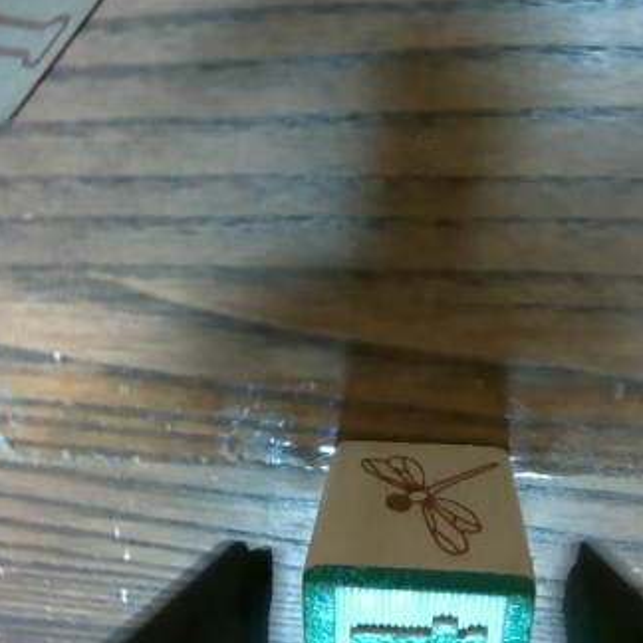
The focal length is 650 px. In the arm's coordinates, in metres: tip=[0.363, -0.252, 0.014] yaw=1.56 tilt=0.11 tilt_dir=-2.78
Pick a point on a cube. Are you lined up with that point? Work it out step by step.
Cube: pixel (417, 566)
Going straight down, the gripper lands at: (388, 579)
Gap right in the picture ≈ 0.004 m
Gap up in the picture ≈ 0.011 m
Picture right, in the arm's axes = (cos(yaw), sin(yaw)) = (cos(1.56), sin(1.56)) = (0.011, 1.000)
Picture up, in the arm's axes = (-sin(yaw), cos(yaw)) = (-1.000, 0.011)
Move = gap right × picture right + gap up × picture up = 0.004 × (0.011, 1.000) + 0.011 × (-1.000, 0.011) = (-0.011, 0.004) m
New position = tip + move = (0.363, -0.252) + (-0.011, 0.004) = (0.352, -0.248) m
Distance to move = √((-0.011)² + 0.004²) = 0.012 m
Lined up (within 0.02 m)? 0.012 < 0.02, so yes
